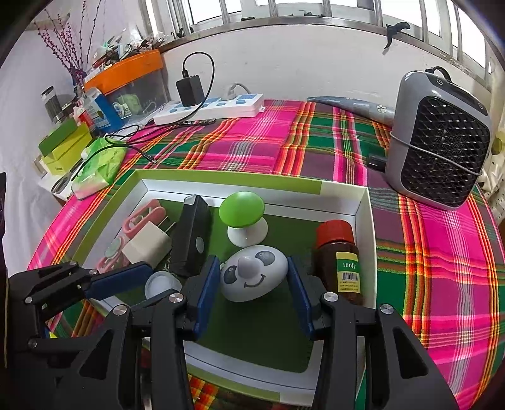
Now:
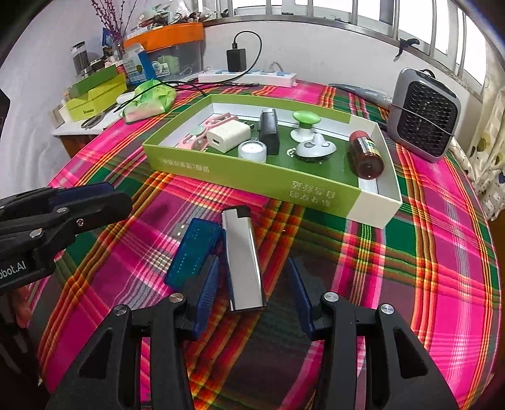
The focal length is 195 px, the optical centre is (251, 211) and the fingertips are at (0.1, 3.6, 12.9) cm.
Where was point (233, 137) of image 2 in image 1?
[145, 258]
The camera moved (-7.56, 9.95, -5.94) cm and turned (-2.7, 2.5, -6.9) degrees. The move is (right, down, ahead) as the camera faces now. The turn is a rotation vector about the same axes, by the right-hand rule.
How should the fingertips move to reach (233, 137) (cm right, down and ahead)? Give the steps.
Match in image 1: (145, 258)
Lens distortion: too large to triangulate
Depth ≈ 19.3 cm
Right of the camera ≈ -1.8 cm
Down from the camera ≈ -7.8 cm
Offset = (right, down, depth) − fingertips = (-1.8, -7.8, 19.3) − (0.1, 3.6, 12.9) = (-1.9, -11.4, 6.4) cm
Between the fingers? no
